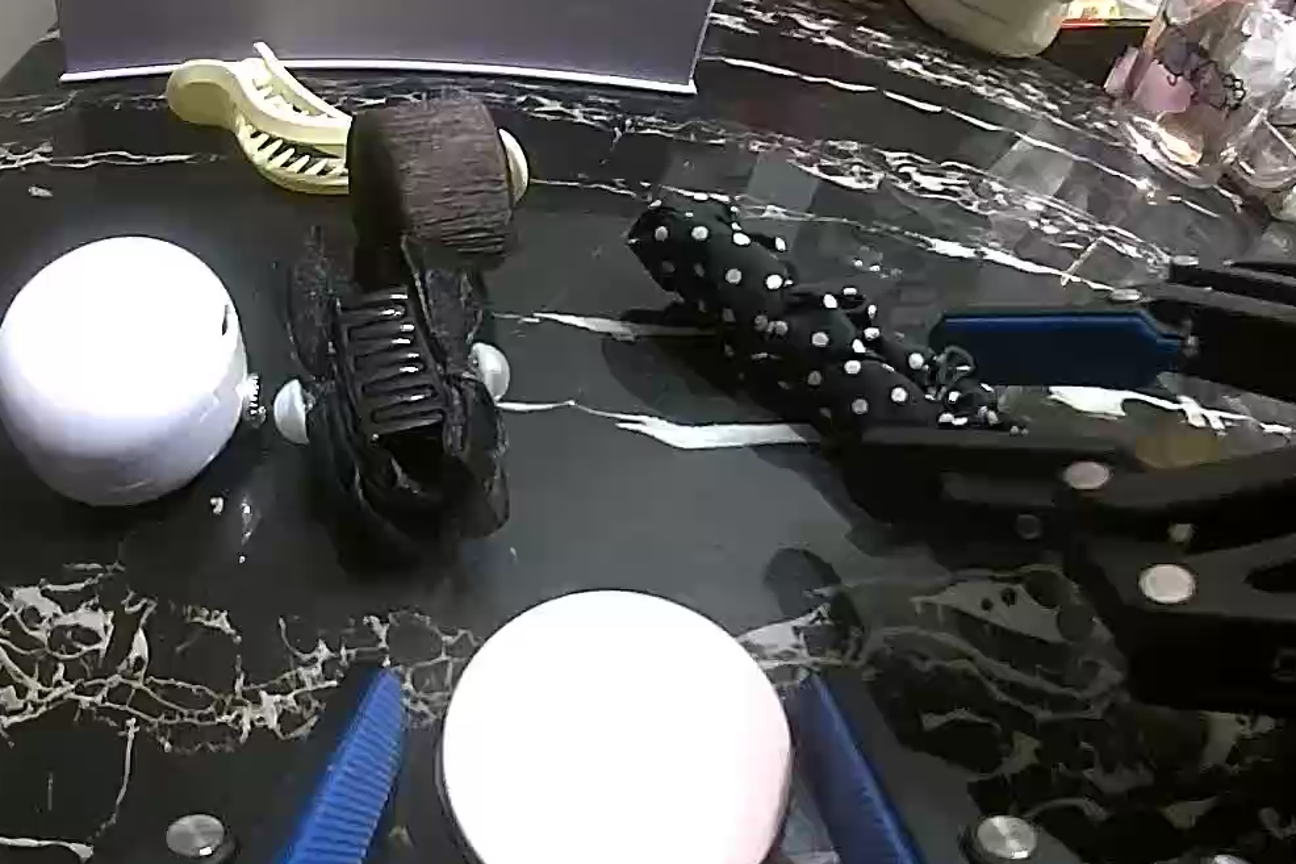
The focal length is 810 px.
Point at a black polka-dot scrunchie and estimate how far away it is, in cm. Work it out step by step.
Pixel: (816, 354)
Edges: (768, 400), (840, 288)
Apparent size = sqrt((840 - 768)**2 + (400 - 288)**2) = 133 px
Real size ~ 2.9 cm
Distance = focal length * real size / apparent size = 810 * 2.9 / 133 = 17.7 cm
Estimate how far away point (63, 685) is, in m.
0.114
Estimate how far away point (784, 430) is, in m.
0.175
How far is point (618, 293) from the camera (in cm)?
19.1
